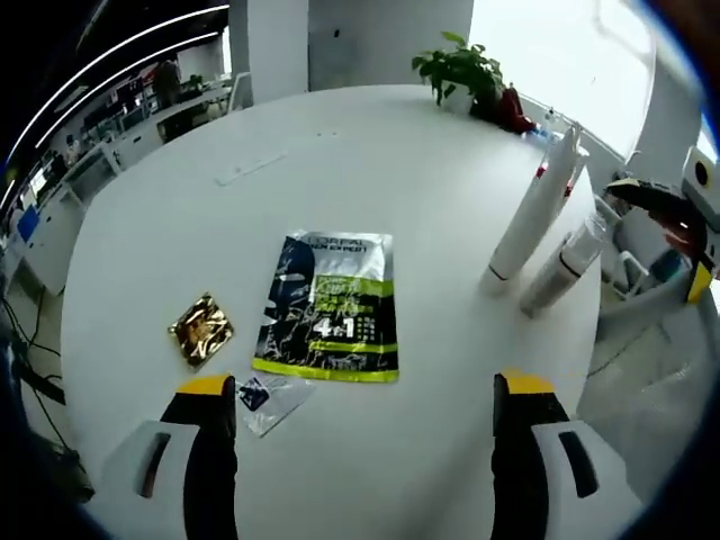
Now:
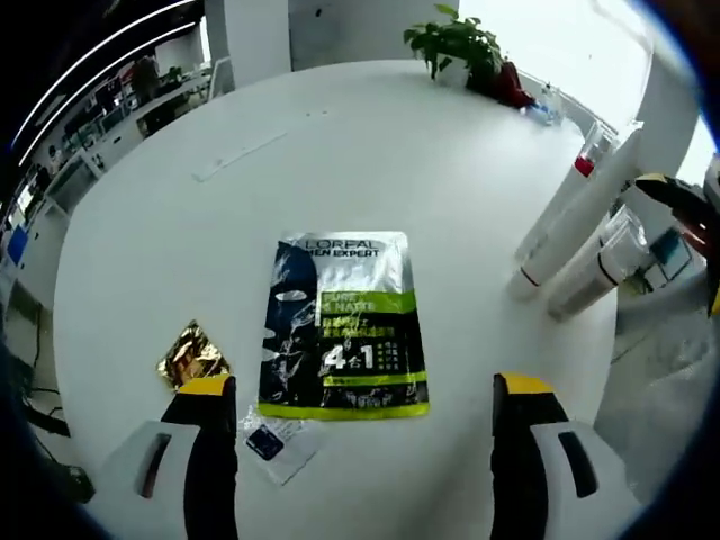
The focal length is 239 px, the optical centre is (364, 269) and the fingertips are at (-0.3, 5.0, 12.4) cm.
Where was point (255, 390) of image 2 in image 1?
[252, 350]
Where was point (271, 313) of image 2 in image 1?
[274, 289]
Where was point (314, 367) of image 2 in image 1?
[304, 333]
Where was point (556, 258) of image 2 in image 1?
[519, 253]
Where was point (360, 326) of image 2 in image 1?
[346, 303]
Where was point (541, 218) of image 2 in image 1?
[513, 225]
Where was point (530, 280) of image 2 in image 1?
[497, 276]
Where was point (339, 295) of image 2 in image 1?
[330, 278]
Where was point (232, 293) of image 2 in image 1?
[243, 273]
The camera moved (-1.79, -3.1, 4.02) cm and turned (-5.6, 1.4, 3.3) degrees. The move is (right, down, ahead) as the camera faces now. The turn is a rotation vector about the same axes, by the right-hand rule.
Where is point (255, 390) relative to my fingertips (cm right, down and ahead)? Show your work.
Same point in image 1: (252, 350)
Lens distortion: too large to triangulate
Depth ≈ 14.3 cm
Right of the camera ≈ -7.9 cm
Down from the camera ≈ 8.8 cm
Offset = (right, down, depth) - fingertips = (-7.9, 8.8, 14.3) - (-0.3, 5.0, 12.4) = (-7.6, 3.8, 1.9) cm
Between the fingers? no
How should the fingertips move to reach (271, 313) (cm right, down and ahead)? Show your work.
Same point in image 1: (274, 289)
Lens distortion: small
Without the rotation = (274, 289) rotated by (5.6, -1.4, -3.3) degrees = (268, 271)
Parallax in y = 271 - 313 = -42 px
Pixels from centre = 271 - 269 = 2 px
Depth = (focal length * move down - pixels from centre * move ahead) / parallax = (239 * (-3.1) - 2 * 4.02) / (-42) = (-740.9 - 8.04) / (-42) = -748.94 / (-42) = 17.8 cm
Right of the camera ≈ -7.5 cm
Down from the camera ≈ 3.5 cm
Offset = (right, down, depth) - fingertips = (-7.5, 3.5, 17.8) - (-0.3, 5.0, 12.4) = (-7.2, -1.5, 5.4) cm
Between the fingers? no
